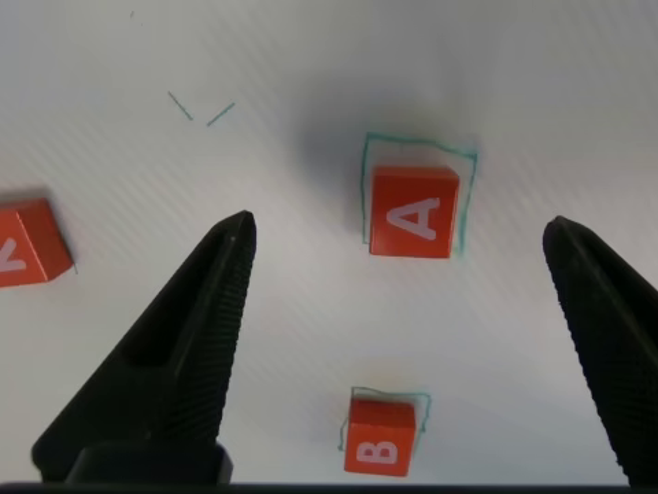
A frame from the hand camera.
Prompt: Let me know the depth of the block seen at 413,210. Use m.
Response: approximately 0.151 meters

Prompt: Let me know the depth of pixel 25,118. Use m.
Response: approximately 0.169 meters

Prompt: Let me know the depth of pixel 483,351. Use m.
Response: approximately 0.186 meters

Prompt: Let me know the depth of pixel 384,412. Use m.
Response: approximately 0.197 meters

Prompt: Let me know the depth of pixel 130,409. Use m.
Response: approximately 0.071 meters

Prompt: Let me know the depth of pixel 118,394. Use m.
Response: approximately 0.074 meters

